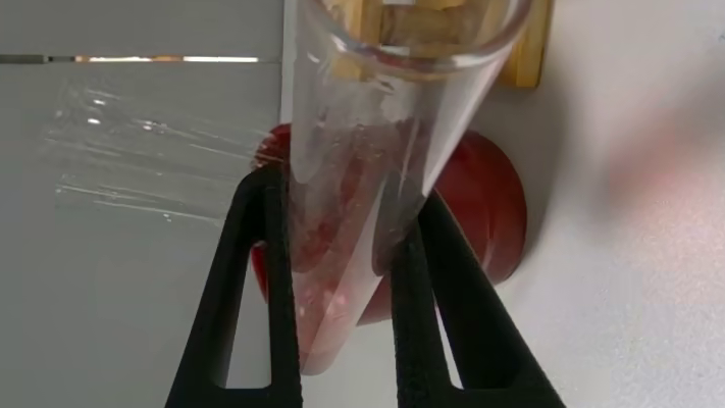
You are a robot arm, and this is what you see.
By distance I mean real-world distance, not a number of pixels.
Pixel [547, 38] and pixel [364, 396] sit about 9.0 inches from each other.
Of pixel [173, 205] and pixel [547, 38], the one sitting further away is pixel [173, 205].
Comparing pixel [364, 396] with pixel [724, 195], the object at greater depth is pixel [364, 396].
